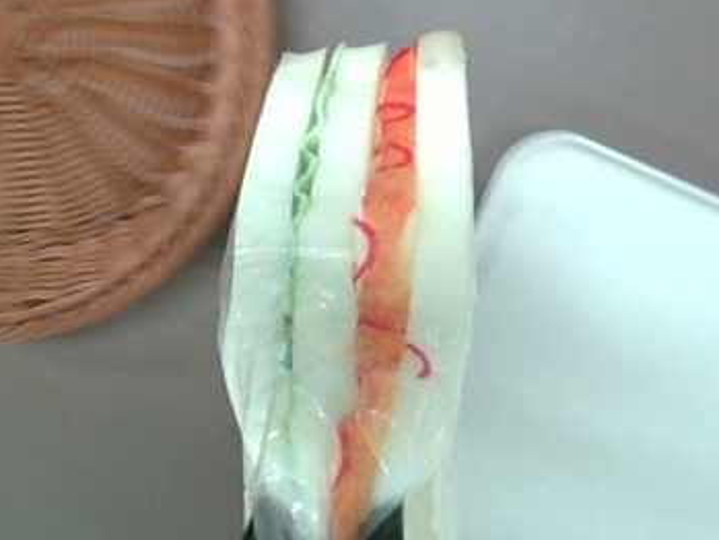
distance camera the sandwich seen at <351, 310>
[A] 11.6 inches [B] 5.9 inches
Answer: B
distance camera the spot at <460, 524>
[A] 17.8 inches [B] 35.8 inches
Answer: A
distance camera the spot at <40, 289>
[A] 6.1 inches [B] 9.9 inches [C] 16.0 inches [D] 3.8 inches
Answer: C
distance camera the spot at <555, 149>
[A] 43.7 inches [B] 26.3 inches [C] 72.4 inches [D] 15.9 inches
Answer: D
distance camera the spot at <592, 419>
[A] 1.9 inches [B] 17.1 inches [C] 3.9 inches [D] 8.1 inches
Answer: B
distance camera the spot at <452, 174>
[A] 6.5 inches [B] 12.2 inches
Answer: A
